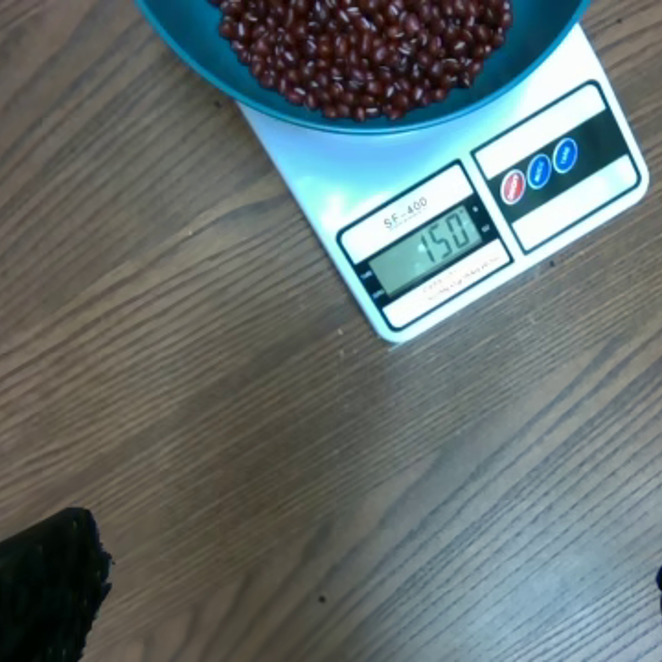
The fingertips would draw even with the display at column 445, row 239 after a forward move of 20.5 cm.
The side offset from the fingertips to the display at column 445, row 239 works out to 2.3 cm to the right.
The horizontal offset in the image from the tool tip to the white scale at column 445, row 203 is 2.3 cm to the right.
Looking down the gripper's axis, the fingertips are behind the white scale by 20.7 cm.
